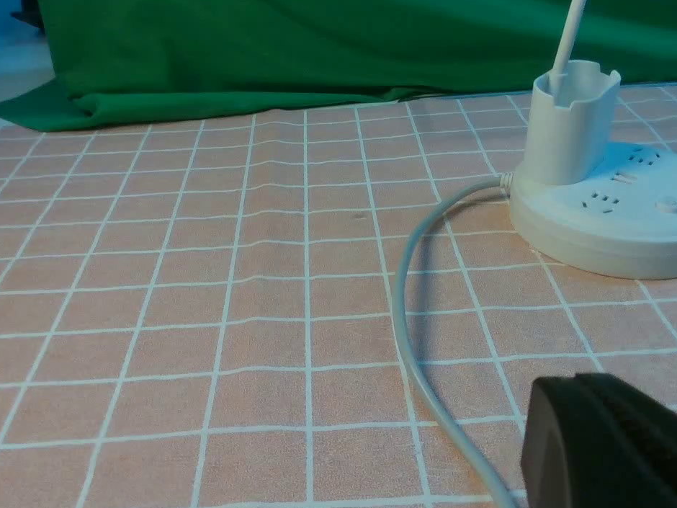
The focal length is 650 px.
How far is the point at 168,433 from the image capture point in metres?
0.299

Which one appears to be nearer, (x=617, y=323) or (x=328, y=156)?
(x=617, y=323)

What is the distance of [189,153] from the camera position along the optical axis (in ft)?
1.830

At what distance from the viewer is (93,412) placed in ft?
1.026

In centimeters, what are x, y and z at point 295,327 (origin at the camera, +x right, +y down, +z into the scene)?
(-2.4, 4.1, 35.7)

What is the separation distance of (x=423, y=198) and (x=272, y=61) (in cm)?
25.3

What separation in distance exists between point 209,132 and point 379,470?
15.75 inches

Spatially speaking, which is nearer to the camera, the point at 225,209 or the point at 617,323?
the point at 617,323

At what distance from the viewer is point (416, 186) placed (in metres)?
0.487

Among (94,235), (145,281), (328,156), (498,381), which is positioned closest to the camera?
(498,381)

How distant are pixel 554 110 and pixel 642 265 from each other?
4.04 inches

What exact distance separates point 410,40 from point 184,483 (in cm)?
47.3

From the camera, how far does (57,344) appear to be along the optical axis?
356 mm

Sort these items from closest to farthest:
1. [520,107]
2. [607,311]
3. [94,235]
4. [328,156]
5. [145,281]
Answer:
[607,311] < [145,281] < [94,235] < [328,156] < [520,107]

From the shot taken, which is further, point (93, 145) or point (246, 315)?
point (93, 145)

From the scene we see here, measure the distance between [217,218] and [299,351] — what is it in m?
0.157

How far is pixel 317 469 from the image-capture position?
0.279 meters

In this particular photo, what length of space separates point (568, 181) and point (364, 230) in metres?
0.132

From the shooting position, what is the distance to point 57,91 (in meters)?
0.688

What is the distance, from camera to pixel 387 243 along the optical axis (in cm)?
42.3

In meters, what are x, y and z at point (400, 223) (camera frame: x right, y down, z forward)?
(0.042, -0.021, 0.445)

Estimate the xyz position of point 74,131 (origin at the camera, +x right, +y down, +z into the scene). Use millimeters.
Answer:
(-248, -115, 610)

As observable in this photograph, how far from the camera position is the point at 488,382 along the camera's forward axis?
31.6 centimetres
